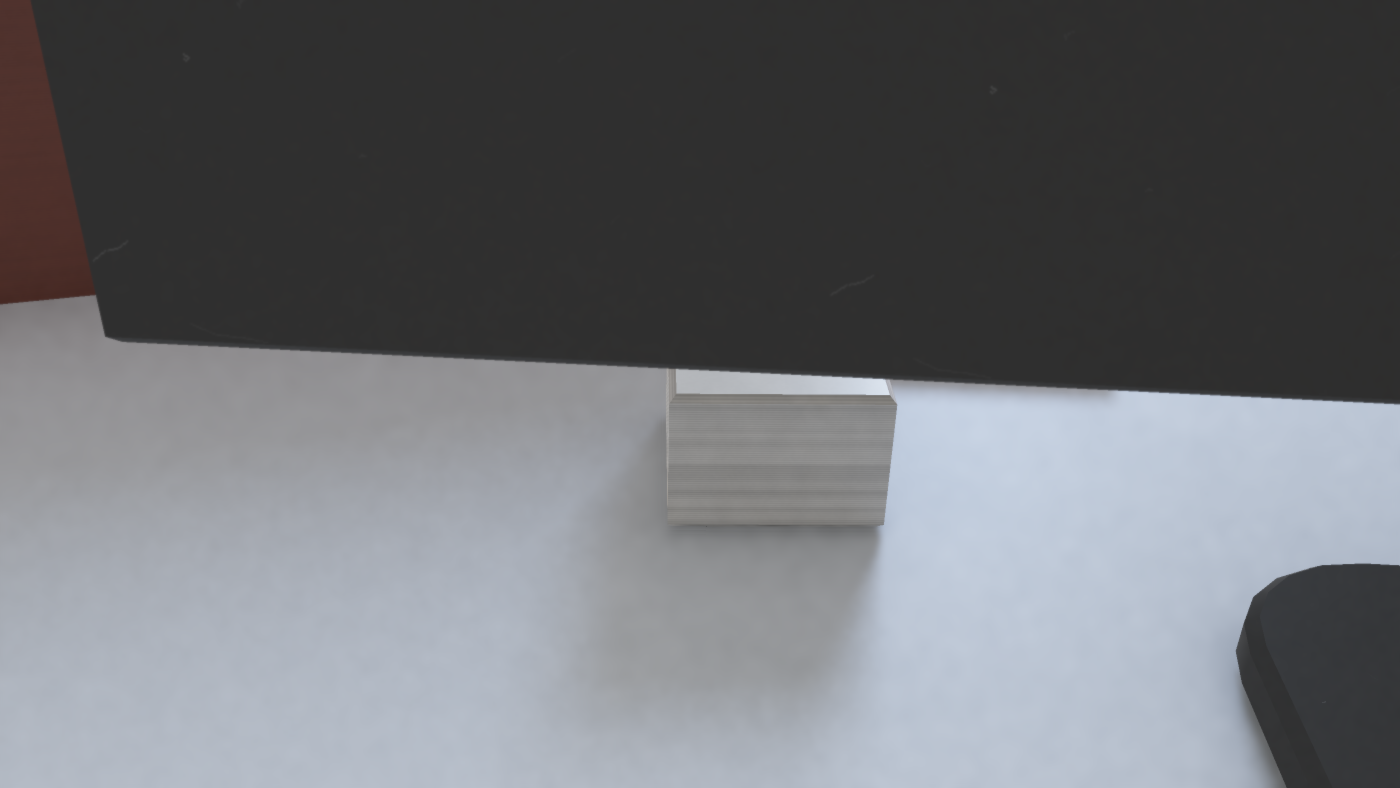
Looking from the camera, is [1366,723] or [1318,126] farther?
[1366,723]

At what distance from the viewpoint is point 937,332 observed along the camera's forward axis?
0.117m

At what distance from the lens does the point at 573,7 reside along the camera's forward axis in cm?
10.5

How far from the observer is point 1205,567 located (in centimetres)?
24.6

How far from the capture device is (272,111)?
0.111 meters

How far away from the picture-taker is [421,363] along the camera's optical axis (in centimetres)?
30.6

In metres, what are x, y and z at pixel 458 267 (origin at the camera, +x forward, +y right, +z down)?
(0.117, -0.021, -0.011)

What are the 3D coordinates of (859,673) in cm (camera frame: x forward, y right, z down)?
(21.9, 2.6, 4.6)

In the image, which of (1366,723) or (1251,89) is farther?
(1366,723)

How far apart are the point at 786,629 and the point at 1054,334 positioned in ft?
0.397

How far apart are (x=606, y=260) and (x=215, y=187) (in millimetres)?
34

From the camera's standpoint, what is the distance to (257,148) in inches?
4.43

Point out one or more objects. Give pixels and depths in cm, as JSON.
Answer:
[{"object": "block", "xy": [777, 449], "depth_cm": 24.3}]

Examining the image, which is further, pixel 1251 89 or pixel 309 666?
pixel 309 666

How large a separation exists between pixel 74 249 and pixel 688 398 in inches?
6.96

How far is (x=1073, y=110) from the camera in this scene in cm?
10.7

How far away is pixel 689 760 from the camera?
0.659 ft

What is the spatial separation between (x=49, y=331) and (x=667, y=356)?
0.808ft
